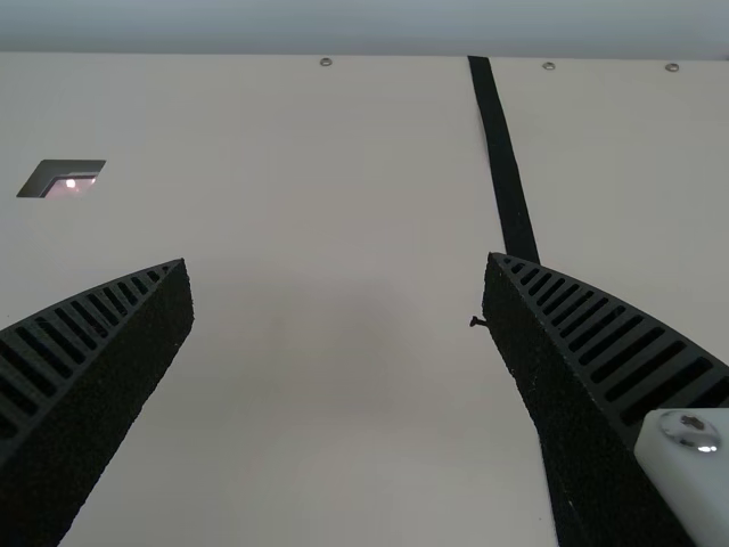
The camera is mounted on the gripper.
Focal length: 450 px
For the black strip at pixel (501, 160) and pixel (366, 512), how much farther from the camera is the first? Roughly is fine.
17 centimeters.
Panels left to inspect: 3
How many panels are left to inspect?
There are 3 panels left to inspect.
Find the depth of pixel (155, 176). Roughly is fine.
40 centimeters.
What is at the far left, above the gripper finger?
It is a small dark, slanted window-like opening with a pinkish area and a bright spot.
What is the depth separation between pixel (529, 490) and pixel (285, 244), the farther of the two? Roughly is fine.
11 centimeters.
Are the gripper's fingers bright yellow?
No, they are black.
Work out how far pixel (433, 26) is from the black strip at pixel (501, 160). Roughly is fine.
24 centimeters.
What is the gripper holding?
The gripper isn't holding anything; its fingers are open.
